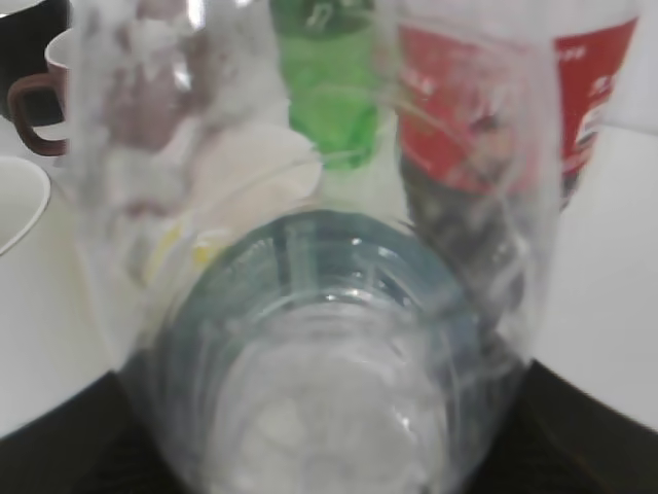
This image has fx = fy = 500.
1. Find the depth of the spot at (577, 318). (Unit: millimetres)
Roughly 205 millimetres
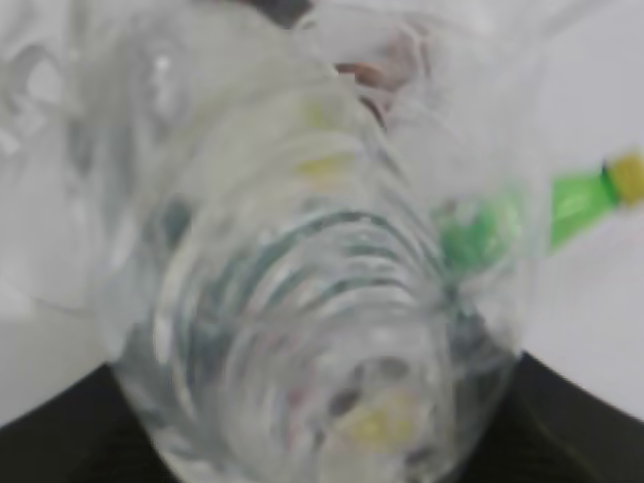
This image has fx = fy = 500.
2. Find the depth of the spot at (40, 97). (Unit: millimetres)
Roughly 273 millimetres
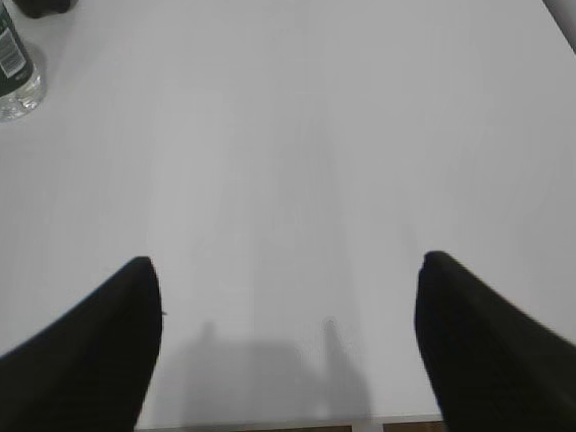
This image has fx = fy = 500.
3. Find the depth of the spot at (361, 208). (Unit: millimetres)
Roughly 334 millimetres
